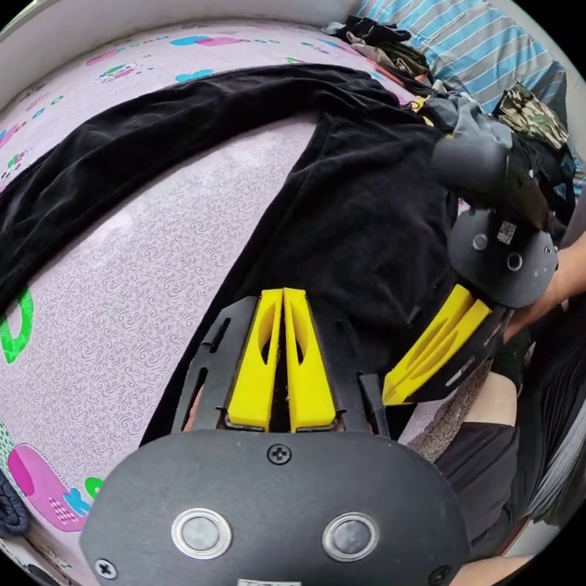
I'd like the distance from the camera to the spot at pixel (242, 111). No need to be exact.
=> around 0.20 m
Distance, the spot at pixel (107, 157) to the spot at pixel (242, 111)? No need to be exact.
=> around 0.17 m
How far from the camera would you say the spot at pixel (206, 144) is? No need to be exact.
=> around 0.19 m
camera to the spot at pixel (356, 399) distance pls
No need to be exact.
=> around 0.07 m
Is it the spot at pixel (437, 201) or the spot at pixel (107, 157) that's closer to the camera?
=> the spot at pixel (107, 157)
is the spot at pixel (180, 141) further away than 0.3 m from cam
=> no
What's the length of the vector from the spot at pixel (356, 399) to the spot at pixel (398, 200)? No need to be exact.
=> around 0.27 m
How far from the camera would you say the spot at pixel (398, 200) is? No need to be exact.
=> around 0.25 m
